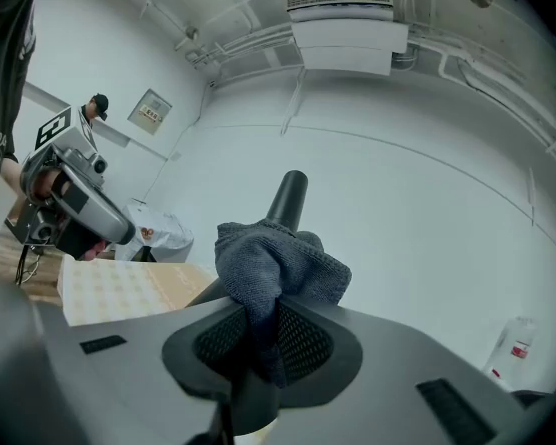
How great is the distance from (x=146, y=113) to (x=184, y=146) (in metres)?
0.776

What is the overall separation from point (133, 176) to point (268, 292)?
106.43 inches

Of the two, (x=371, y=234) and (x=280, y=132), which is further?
(x=280, y=132)

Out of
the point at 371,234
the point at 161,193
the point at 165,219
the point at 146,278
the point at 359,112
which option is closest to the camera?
the point at 146,278

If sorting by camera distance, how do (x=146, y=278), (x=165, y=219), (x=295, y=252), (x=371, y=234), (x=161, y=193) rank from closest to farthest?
(x=295, y=252) < (x=146, y=278) < (x=371, y=234) < (x=165, y=219) < (x=161, y=193)

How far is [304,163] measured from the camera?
1.190 metres

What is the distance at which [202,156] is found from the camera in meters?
1.710

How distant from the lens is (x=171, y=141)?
188.5 centimetres

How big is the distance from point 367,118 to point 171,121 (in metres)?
2.605

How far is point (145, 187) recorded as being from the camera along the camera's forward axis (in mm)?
1831

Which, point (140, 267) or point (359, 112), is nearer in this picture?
point (140, 267)

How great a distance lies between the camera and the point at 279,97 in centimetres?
149.0

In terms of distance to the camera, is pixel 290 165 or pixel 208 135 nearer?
pixel 290 165

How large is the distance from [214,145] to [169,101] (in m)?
1.191

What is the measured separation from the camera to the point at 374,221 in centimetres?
91.7

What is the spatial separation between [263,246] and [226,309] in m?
0.045

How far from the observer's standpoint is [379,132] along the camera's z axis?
1.020m

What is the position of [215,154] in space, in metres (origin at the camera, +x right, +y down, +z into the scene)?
(-0.740, -0.822, 1.624)

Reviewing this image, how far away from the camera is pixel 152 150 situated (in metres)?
1.705

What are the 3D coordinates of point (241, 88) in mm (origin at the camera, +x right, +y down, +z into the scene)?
(-521, -2087, 1831)

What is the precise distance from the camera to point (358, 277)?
87.0 centimetres

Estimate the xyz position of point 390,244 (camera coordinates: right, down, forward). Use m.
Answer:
(0.715, 0.140, 0.850)

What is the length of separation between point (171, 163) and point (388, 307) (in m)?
3.049
